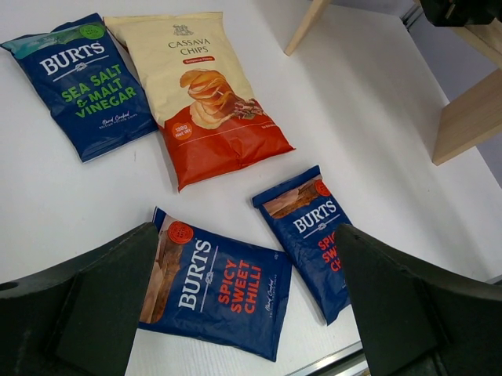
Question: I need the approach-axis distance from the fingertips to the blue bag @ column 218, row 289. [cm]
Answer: 6.1 centimetres.

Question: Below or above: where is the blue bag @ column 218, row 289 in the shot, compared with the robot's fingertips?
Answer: Below.

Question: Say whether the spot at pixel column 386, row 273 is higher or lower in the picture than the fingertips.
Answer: Lower.

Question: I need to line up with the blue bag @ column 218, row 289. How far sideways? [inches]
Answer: Left by 1.5 inches.

